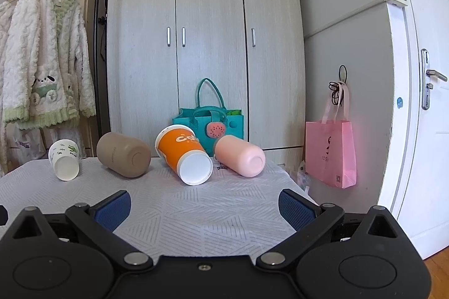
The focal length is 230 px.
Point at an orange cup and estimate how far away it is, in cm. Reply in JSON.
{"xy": [177, 143], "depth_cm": 40.7}
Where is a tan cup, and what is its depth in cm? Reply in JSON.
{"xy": [126, 155], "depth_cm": 38.4}
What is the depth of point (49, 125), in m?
0.737
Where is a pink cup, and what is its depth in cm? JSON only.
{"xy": [236, 153], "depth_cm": 40.8}
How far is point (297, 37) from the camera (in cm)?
111.4
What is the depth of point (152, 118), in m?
1.111
